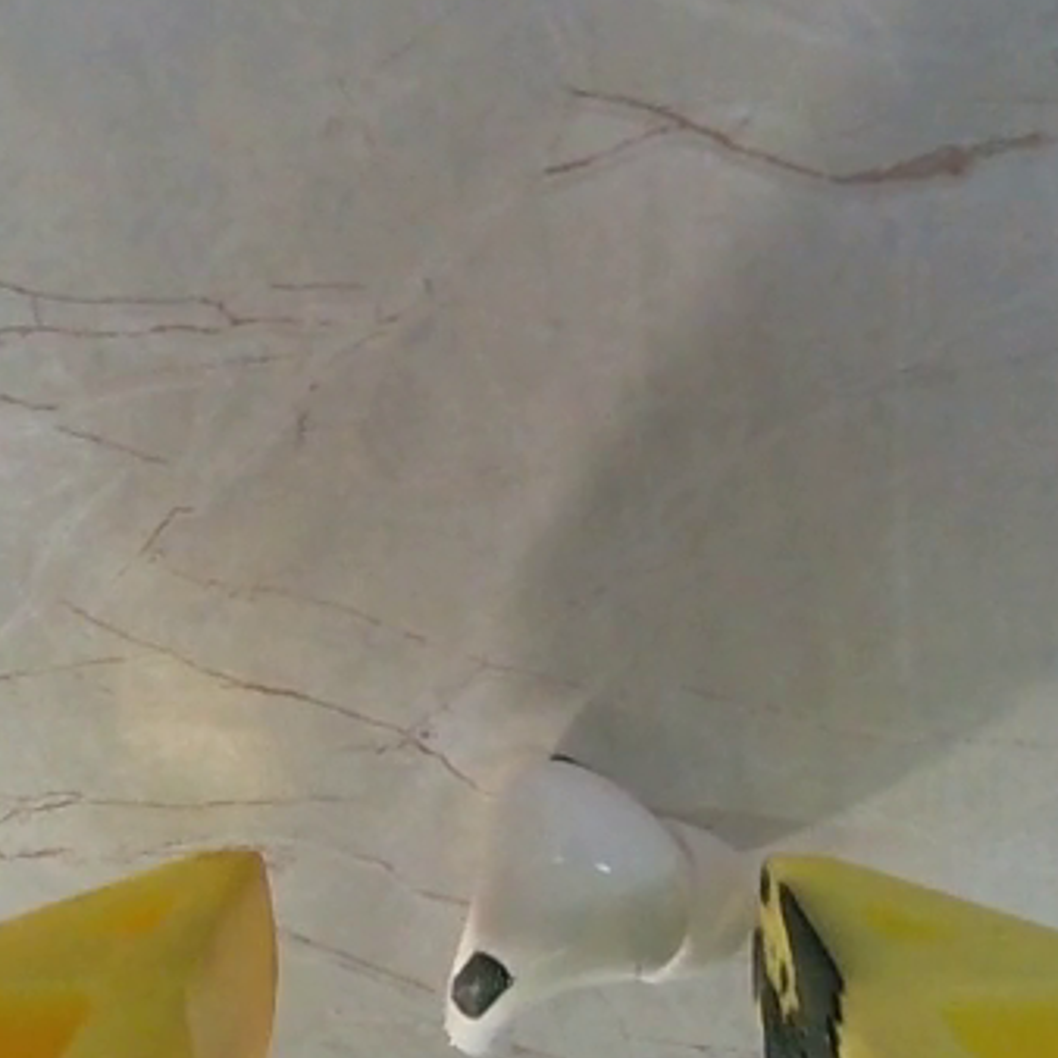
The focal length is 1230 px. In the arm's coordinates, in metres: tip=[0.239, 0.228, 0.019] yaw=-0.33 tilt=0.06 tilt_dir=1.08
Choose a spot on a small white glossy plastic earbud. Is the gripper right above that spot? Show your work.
Small white glossy plastic earbud: pixel (596, 890)
Spot straight below the gripper: (515, 919)
Offset right in the picture ≈ 0.005 m
Offset up in the picture ≈ 0.004 m
Picture right, in the arm's axes = (cos(yaw), sin(yaw)) = (cos(-0.33), sin(-0.33)) = (0.946, -0.324)
Picture up, in the arm's axes = (-sin(yaw), cos(yaw)) = (0.324, 0.946)
Move = offset right × picture right + offset up × picture up = 0.005 × (0.946, -0.324) + 0.004 × (0.324, 0.946) = (0.006, 0.002) m
Goal = tip + move = (0.239, 0.228) + (0.006, 0.002) = (0.245, 0.230) m
Length of the move = √(0.006² + 0.002²) = 0.006 m
Lined up (within 0.02 m)? 0.006 < 0.02, so yes
